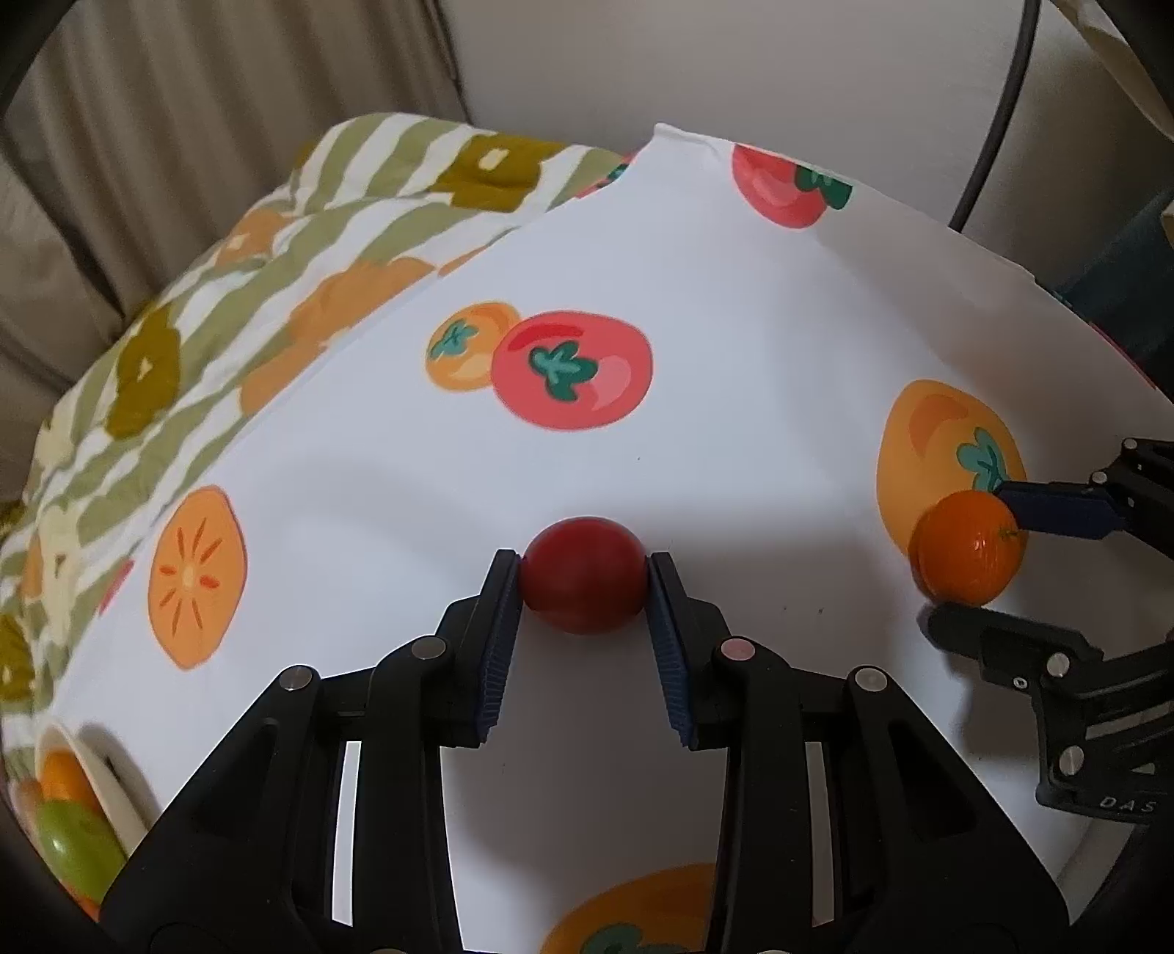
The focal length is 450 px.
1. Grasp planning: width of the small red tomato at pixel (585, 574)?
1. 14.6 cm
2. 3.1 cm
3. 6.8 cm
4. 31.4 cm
2
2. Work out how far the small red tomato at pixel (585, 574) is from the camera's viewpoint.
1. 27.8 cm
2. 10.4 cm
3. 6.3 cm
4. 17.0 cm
2
